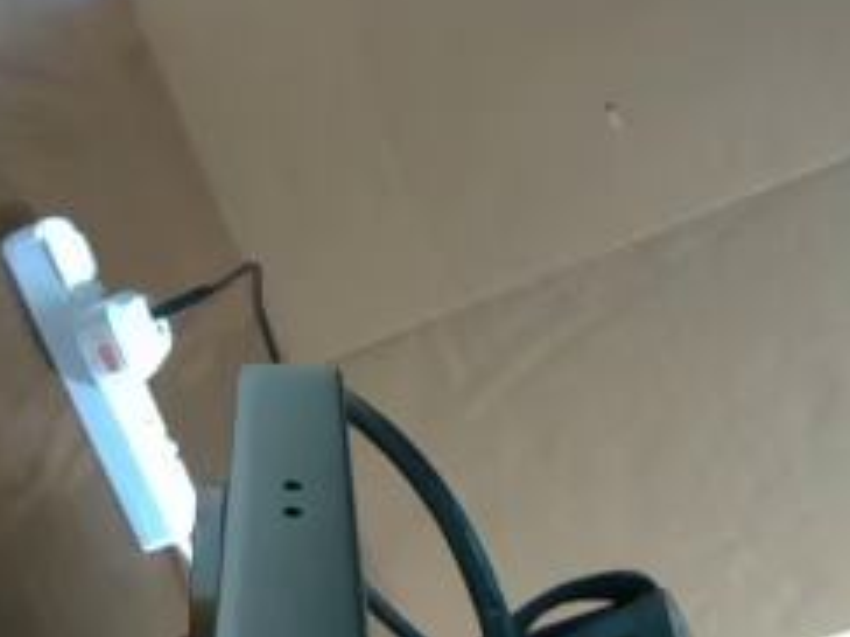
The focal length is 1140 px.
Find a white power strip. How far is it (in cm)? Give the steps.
Position in the image: (106, 341)
Edge pixels: (76, 404), (164, 361)
Size in the image = sqrt((164 - 76)**2 + (404 - 361)**2) = 98 px
Real size ~ 5.8 cm
Depth = focal length * real size / size in the image = 1140 * 5.8 / 98 = 67.5 cm
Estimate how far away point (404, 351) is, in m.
1.07
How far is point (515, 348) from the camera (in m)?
1.05
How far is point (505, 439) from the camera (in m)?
1.06
